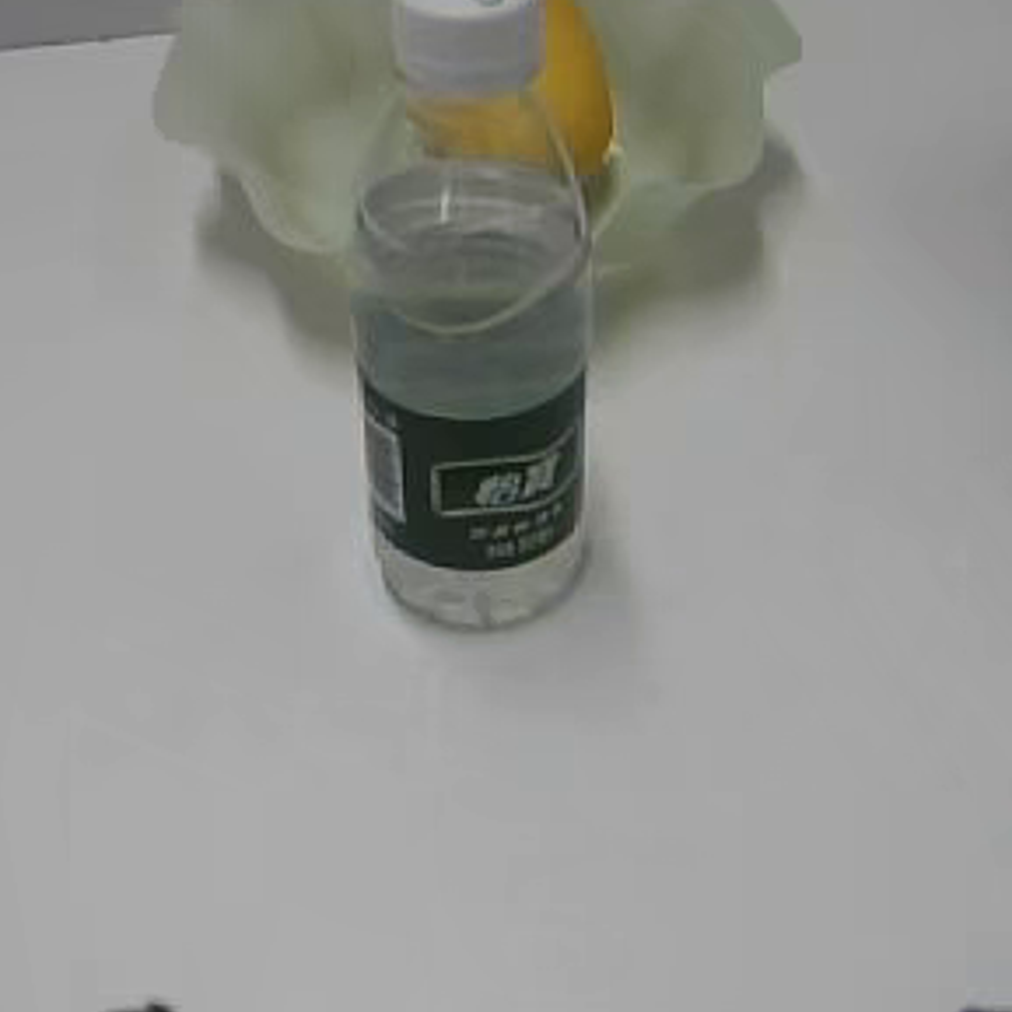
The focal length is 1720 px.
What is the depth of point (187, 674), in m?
0.461
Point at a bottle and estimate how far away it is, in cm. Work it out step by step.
Location: (467, 260)
Edges: (351, 287), (590, 287)
Size in the image = 590 - 351 = 239 px
Actual size ≈ 5.6 cm
Distance from the camera = focal length × actual size / size in the image = 1720 × 5.6 / 239 = 40.3 cm
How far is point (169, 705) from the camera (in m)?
0.453
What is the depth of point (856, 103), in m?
0.636
